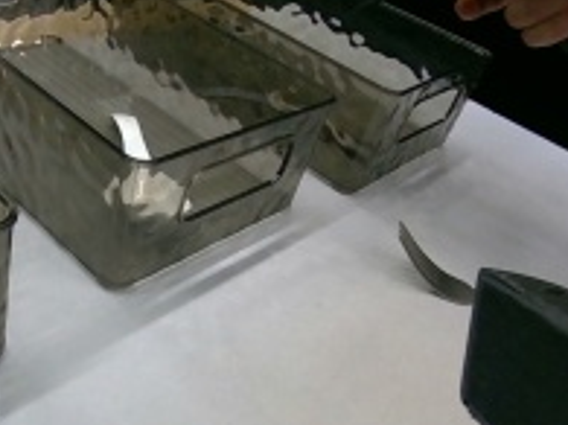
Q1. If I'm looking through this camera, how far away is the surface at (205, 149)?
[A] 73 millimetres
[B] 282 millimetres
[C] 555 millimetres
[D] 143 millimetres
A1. B

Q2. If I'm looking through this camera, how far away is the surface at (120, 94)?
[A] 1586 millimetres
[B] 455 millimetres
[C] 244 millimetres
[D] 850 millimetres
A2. B

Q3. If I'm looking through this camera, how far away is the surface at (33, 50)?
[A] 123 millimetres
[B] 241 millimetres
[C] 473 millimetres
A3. C

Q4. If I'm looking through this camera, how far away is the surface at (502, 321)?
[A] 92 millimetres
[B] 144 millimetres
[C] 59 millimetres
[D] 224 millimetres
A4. A

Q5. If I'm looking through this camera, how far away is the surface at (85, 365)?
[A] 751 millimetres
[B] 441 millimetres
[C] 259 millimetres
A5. C

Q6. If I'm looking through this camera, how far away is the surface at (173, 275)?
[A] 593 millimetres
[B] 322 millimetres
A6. B

